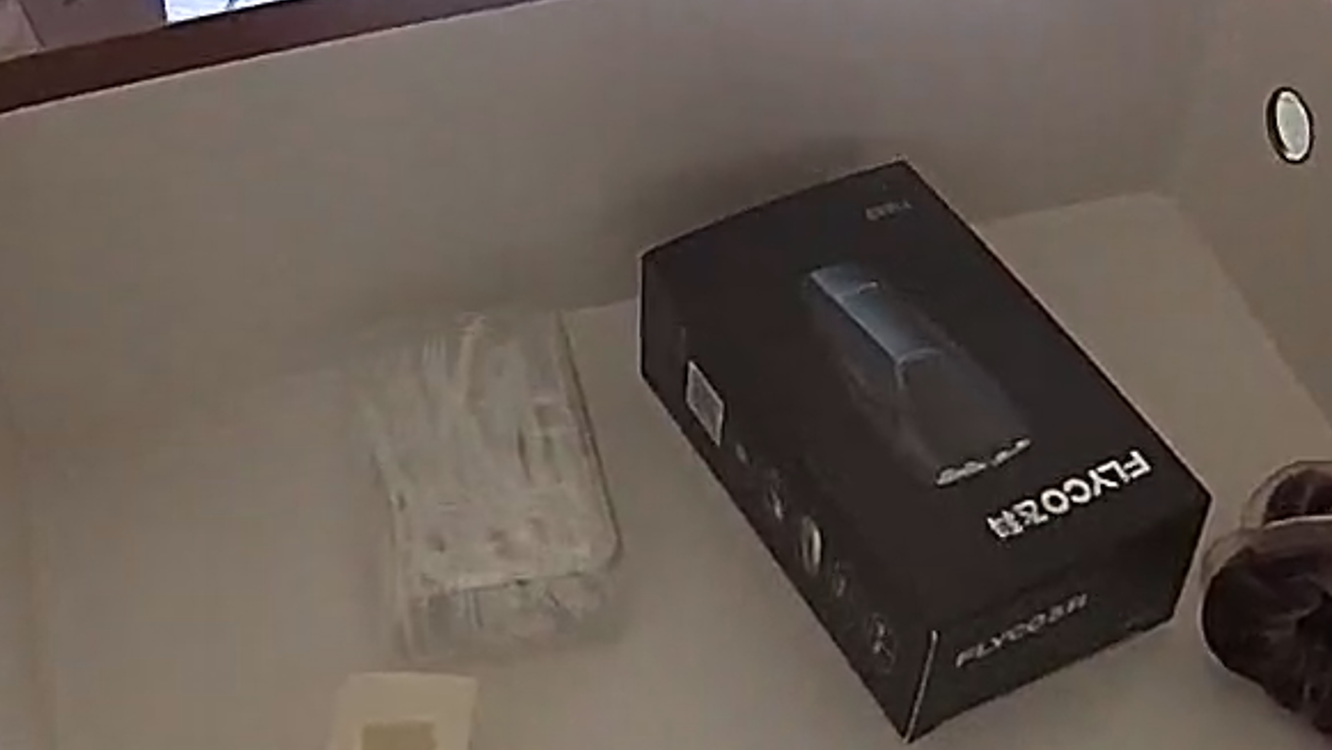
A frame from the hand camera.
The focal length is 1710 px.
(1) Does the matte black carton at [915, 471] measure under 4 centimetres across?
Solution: No.
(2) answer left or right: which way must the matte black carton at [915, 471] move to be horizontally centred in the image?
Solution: Left.
